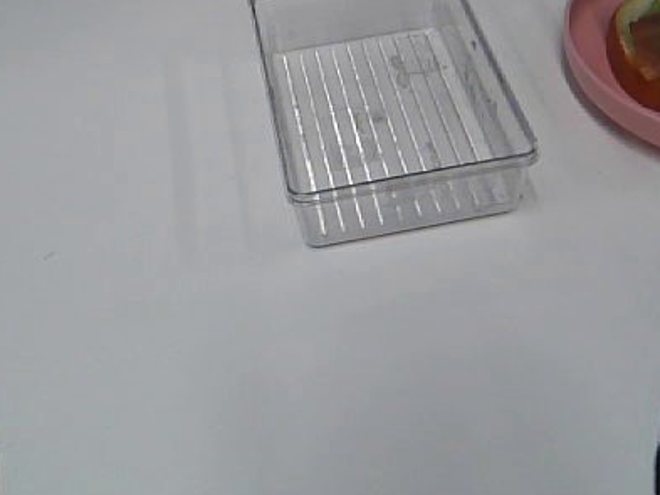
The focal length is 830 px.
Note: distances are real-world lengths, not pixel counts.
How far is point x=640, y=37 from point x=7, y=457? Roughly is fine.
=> About 423 mm apart.
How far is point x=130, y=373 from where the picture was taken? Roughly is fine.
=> 419 mm from the camera.
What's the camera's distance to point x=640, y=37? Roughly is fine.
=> About 505 mm.
